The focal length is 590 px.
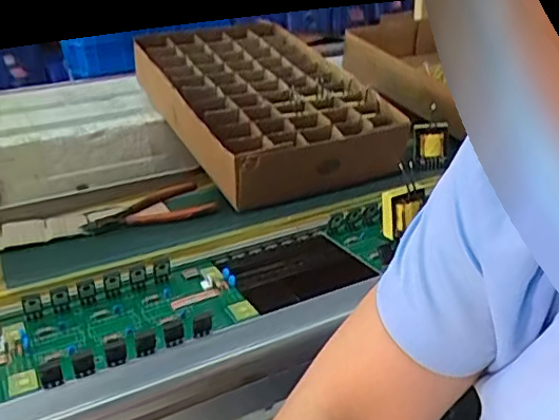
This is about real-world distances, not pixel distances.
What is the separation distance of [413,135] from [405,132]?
0.017 metres

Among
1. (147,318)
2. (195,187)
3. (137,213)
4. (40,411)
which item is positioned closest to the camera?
(40,411)

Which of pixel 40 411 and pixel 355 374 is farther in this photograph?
pixel 40 411

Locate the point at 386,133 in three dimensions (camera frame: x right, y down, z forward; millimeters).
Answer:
(139, -99, 769)

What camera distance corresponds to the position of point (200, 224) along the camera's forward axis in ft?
2.224

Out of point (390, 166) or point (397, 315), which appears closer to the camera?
point (397, 315)

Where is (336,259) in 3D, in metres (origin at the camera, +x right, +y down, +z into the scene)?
(0.065, 0.056, 0.675)

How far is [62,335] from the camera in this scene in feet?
1.622

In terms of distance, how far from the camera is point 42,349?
47.8 cm

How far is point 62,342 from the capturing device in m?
0.487

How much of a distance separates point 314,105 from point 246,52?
8.18 inches

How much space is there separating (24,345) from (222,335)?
162 millimetres

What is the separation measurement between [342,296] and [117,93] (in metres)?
0.653

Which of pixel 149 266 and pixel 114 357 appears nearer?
pixel 114 357

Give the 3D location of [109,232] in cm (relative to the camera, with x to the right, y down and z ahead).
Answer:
(-19.4, 2.6, 67.6)

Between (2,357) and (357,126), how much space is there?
1.588 feet

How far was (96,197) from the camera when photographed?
73.7 cm

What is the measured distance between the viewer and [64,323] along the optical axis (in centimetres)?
50.5

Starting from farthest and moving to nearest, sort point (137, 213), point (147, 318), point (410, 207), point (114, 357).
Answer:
point (137, 213)
point (410, 207)
point (147, 318)
point (114, 357)

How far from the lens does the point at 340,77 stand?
868mm

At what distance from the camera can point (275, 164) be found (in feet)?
2.260

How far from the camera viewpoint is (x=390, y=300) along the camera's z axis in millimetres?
303

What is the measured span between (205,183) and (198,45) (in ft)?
0.880
